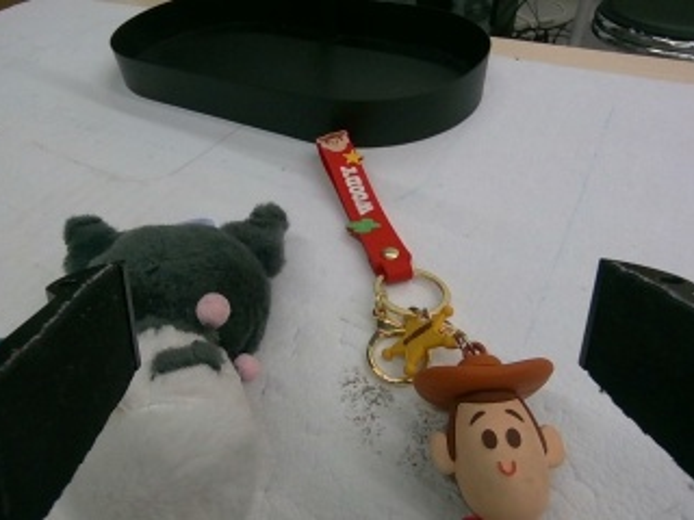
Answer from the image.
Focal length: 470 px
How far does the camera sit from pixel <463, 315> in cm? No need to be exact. about 19 cm
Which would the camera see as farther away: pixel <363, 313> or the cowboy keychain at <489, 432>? pixel <363, 313>
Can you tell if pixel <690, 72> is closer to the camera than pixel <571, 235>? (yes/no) no
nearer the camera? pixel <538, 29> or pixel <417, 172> pixel <417, 172>
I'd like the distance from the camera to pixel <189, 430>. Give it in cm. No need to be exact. about 11 cm
